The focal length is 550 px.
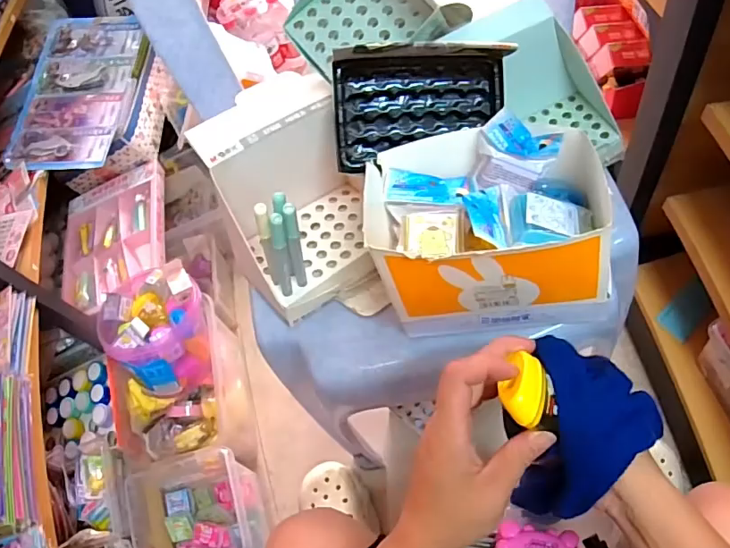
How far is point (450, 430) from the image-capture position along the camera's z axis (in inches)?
11.71

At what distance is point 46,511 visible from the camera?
567mm

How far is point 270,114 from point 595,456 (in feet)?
1.225

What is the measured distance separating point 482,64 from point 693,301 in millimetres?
555

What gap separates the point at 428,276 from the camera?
38.3 centimetres

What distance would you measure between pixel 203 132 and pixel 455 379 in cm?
30.7

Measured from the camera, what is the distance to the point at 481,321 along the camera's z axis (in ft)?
1.448

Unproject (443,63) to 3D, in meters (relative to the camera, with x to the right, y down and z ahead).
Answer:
(0.064, -0.191, 0.468)

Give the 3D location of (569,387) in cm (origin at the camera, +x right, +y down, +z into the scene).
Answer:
(12.0, 6.6, 30.4)

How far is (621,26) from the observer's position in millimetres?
678

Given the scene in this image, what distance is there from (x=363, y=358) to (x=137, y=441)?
56.5 cm

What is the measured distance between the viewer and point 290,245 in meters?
0.441

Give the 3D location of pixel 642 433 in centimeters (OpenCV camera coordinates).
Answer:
(17.2, 9.6, 30.1)

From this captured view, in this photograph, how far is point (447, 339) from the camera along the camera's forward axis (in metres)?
0.460

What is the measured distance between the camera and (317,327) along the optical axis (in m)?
0.496

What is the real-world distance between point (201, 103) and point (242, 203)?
14.3 cm

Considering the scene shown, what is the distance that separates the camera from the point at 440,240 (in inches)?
16.31
